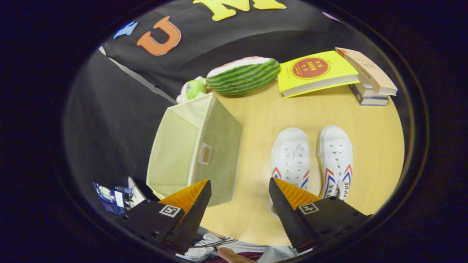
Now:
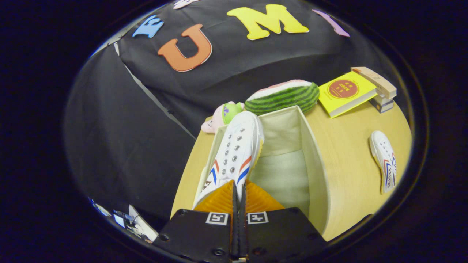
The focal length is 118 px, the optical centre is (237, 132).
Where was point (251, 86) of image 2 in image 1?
[221, 60]
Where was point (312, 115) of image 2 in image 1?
[266, 92]
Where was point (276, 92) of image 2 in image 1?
[224, 71]
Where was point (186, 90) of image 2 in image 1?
[166, 68]
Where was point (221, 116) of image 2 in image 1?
[184, 92]
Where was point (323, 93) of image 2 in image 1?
[285, 70]
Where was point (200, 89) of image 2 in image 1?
[177, 67]
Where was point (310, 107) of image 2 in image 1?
[263, 85]
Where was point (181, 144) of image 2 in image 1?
hidden
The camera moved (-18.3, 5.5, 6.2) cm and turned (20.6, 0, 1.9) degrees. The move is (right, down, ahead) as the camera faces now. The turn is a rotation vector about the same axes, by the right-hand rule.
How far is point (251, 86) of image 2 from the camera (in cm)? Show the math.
Match in image 1: (221, 60)
Lens distortion: too large to triangulate
Depth ≈ 60.2 cm
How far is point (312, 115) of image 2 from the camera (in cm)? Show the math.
Match in image 1: (266, 92)
Lens distortion: too large to triangulate
Depth ≈ 38.3 cm
